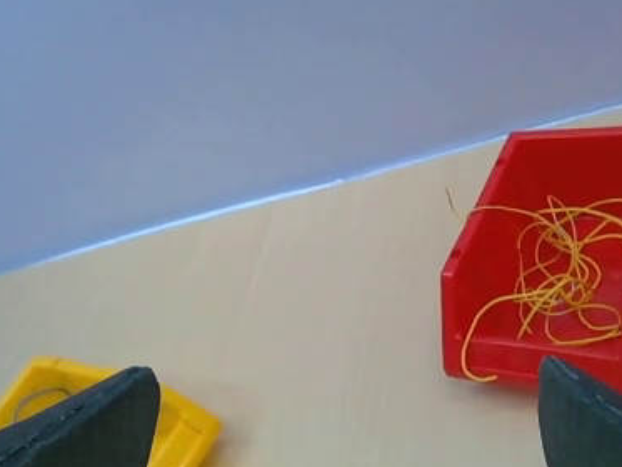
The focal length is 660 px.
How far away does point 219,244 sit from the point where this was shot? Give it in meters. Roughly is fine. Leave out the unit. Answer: 0.70
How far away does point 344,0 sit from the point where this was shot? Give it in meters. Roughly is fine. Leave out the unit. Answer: 0.56
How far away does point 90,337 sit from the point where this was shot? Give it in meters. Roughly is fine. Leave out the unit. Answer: 0.68
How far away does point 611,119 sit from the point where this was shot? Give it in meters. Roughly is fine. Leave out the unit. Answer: 0.56
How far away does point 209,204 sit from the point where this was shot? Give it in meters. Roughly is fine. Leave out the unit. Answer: 0.75
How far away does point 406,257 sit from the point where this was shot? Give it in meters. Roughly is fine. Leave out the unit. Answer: 0.55
